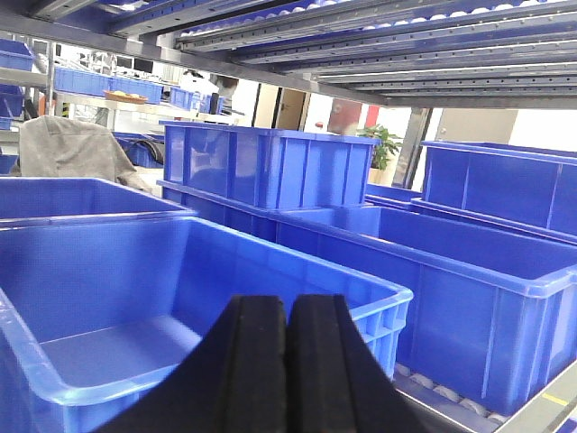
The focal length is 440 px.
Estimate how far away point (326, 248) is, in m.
0.73
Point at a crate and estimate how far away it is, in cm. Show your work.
Position in the image: (269, 169)
Edges: (262, 207), (269, 129)
Apparent size = √((269 - 262)² + (207 - 129)²) = 78 px
Real size ≈ 15.1 cm
Distance from the camera = focal length × real size / apparent size = 440 × 15.1 / 78 = 85.2 cm
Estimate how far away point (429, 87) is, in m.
1.23
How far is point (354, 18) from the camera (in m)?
0.70
